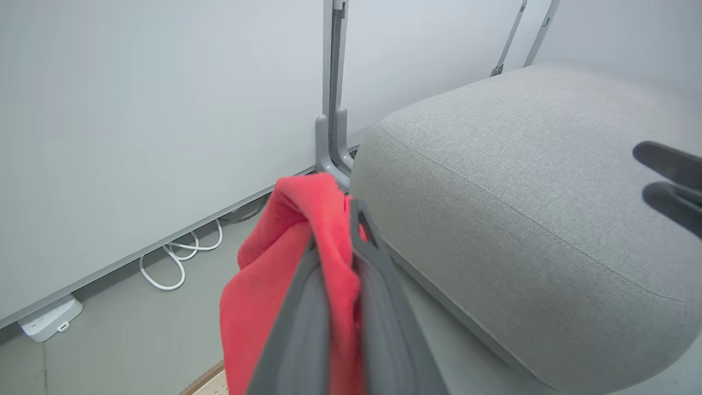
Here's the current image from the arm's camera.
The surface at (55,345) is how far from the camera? 0.483 m
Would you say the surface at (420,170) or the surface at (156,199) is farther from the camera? the surface at (156,199)
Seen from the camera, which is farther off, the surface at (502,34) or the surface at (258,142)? the surface at (502,34)
